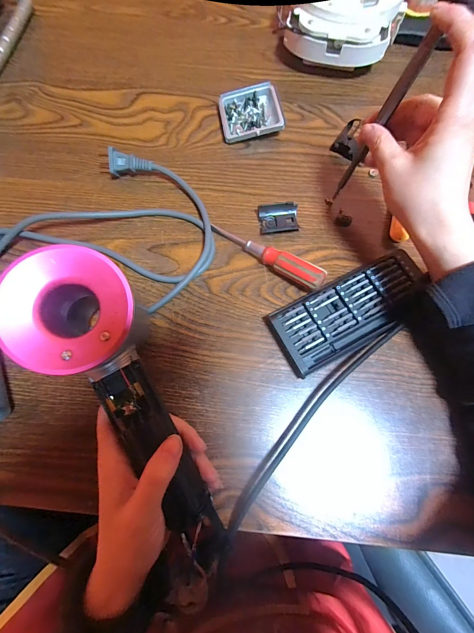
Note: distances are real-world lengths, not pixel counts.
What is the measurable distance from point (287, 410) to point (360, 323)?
10.4 cm

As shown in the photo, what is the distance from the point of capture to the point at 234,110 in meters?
0.336

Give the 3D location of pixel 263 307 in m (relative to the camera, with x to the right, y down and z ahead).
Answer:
(0.026, -0.009, 0.276)

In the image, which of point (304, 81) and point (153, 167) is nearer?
point (153, 167)

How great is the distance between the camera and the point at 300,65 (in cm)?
37.2

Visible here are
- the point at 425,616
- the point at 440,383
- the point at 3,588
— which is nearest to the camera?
the point at 440,383

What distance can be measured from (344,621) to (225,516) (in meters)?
0.275

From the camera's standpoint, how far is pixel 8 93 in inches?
13.69

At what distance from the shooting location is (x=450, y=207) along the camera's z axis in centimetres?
20.7

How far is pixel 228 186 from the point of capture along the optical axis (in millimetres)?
316

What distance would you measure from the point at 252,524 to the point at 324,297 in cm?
20.4

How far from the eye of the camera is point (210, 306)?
0.906 ft

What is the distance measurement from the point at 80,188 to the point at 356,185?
31.3 centimetres

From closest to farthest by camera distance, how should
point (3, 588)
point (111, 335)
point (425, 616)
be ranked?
point (111, 335), point (3, 588), point (425, 616)

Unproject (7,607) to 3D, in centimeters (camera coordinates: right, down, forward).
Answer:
(-24.2, 30.6, 28.8)

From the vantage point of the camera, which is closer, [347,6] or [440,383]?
[440,383]

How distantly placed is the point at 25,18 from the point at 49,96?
0.434 ft

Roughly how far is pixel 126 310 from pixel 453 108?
25.1 centimetres

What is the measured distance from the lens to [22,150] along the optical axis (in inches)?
12.69

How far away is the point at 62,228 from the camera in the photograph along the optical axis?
11.62 inches

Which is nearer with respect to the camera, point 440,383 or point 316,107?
point 440,383

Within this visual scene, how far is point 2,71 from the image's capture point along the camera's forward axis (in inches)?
13.88

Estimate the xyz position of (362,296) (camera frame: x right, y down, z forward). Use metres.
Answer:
(0.120, -0.018, 0.267)
